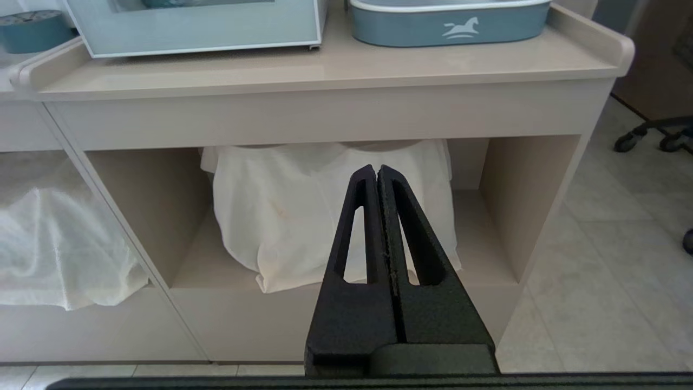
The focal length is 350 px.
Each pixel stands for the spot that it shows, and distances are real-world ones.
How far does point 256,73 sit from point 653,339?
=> approx 136.8 cm
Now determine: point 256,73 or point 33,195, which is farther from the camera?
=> Point 33,195 sits farther back.
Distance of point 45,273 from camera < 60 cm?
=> No
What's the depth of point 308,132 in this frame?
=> I'd estimate 54.5 cm.
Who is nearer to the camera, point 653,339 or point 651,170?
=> That would be point 653,339.
